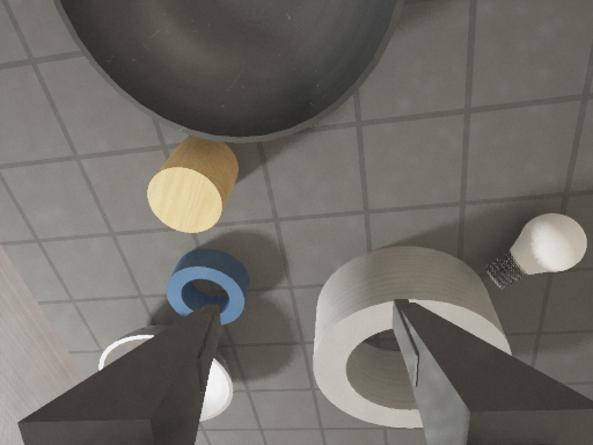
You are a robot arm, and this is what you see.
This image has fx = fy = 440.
depth from camera for the bulb @ (540, 249)
Give it in cm. Answer in a sentence.
Answer: It's roughly 23.0 centimetres from the lens.
depth from camera for the cylinder @ (193, 184)
Give it in cm. Answer in a sentence.
Answer: It's roughly 21.2 centimetres from the lens.
depth from camera for point (227, 157)
Give it in cm. Answer in a sentence.
Answer: It's roughly 23.7 centimetres from the lens.
depth from camera for point (462, 240)
Give it in cm. Answer in a sentence.
Answer: It's roughly 26.4 centimetres from the lens.
depth from camera for point (149, 282)
Give it in cm. Answer in a sentence.
Answer: It's roughly 30.6 centimetres from the lens.
